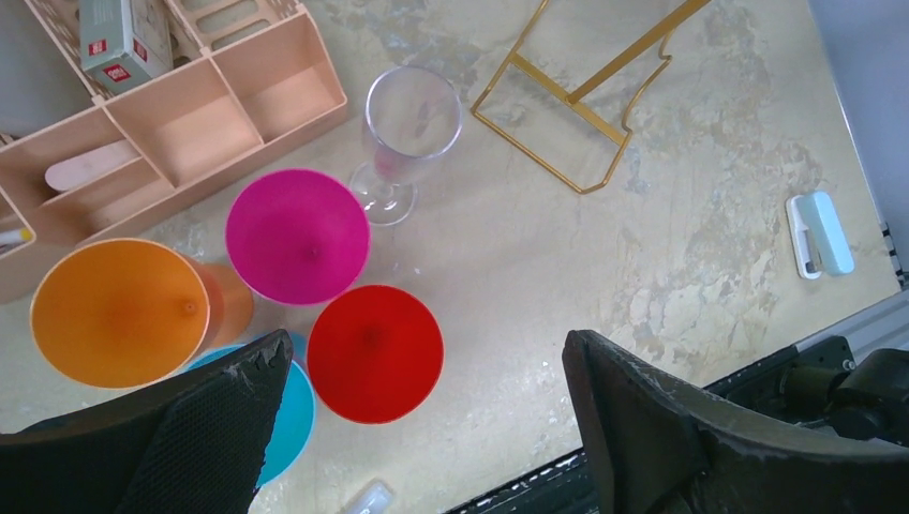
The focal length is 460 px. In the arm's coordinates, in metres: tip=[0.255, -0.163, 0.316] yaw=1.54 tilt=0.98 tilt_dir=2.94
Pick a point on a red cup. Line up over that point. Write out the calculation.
Red cup: pixel (373, 350)
Going straight down, the gripper lands at: (387, 328)
Offset right in the image ~ -0.009 m
Offset up in the image ~ -0.015 m
Image right, in the arm's axes = (cos(yaw), sin(yaw)) = (cos(1.54), sin(1.54)) = (0.031, 1.000)
Image up, in the arm's axes = (-sin(yaw), cos(yaw)) = (-1.000, 0.031)
Move = offset right * image right + offset up * image up = -0.009 * (0.031, 1.000) + (-0.015) * (-1.000, 0.031) = (0.015, -0.009) m
Target = tip + move = (0.255, -0.163) + (0.015, -0.009) = (0.270, -0.172) m
Length of the move = sqrt(0.015**2 + (-0.009)**2) = 0.017 m
Lined up before moving (within 0.02 m)? 0.017 < 0.02, so yes
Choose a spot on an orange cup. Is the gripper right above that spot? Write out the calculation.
Orange cup: pixel (134, 305)
Going straight down, the gripper lands at: (387, 328)
Offset right in the image ~ -0.169 m
Offset up in the image ~ 0.014 m
Image right, in the arm's axes = (cos(yaw), sin(yaw)) = (cos(1.54), sin(1.54)) = (0.031, 1.000)
Image up, in the arm's axes = (-sin(yaw), cos(yaw)) = (-1.000, 0.031)
Move = offset right * image right + offset up * image up = -0.169 * (0.031, 1.000) + 0.014 * (-1.000, 0.031) = (-0.019, -0.169) m
Target = tip + move = (0.255, -0.163) + (-0.019, -0.169) = (0.236, -0.332) m
Length of the move = sqrt((-0.019)**2 + (-0.169)**2) = 0.170 m
Lined up (within 0.02 m)? 0.170 >= 0.02, so no
